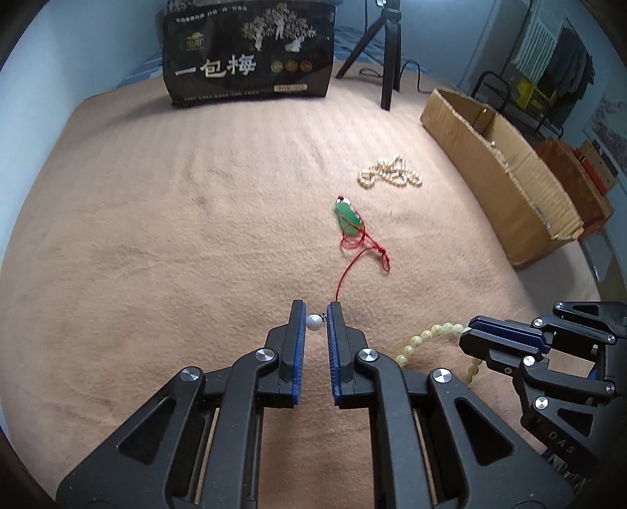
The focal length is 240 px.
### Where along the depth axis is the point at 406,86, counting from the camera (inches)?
16.3 inches.

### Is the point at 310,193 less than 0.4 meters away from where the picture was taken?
Yes.

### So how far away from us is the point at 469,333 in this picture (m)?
0.115 meters.

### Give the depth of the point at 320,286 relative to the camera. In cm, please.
16.2 centimeters.

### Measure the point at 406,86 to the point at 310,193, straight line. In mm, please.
425 millimeters.

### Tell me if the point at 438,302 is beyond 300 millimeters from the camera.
No.

